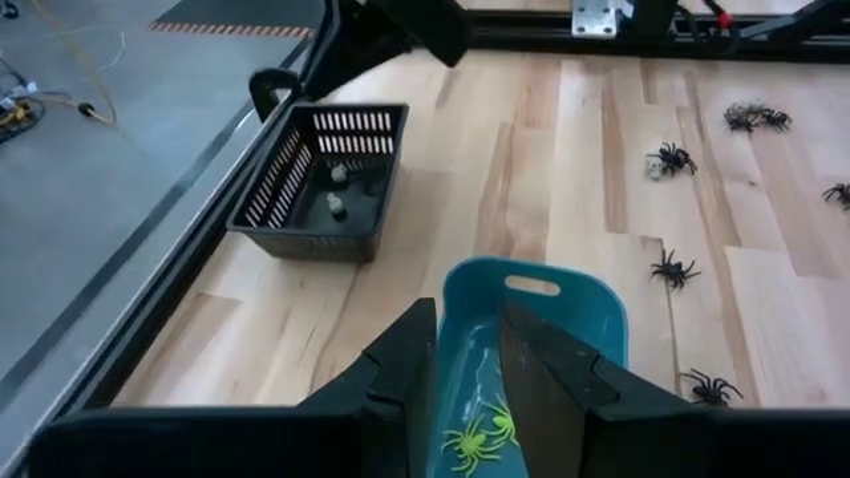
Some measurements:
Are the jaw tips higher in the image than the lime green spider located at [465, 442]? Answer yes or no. Yes.
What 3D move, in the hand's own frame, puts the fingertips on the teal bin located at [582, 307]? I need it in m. Move the gripper 0.082 metres to the right, 0.070 metres down and 0.134 metres forward.
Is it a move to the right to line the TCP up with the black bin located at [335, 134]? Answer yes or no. no
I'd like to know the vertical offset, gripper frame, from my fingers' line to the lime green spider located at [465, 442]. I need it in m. Go 0.137 metres down.
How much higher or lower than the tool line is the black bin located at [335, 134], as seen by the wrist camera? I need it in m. Go 0.013 metres up.
